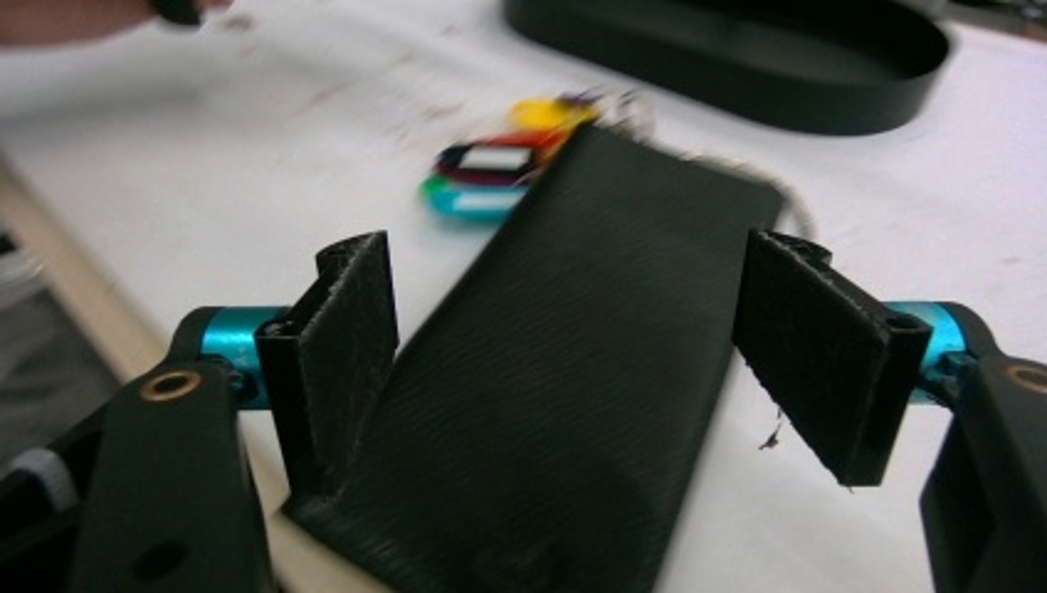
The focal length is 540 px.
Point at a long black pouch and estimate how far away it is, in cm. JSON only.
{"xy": [509, 492], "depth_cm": 13.8}
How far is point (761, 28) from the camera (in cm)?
37.8
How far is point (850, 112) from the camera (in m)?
0.272
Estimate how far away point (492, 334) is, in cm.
16.7
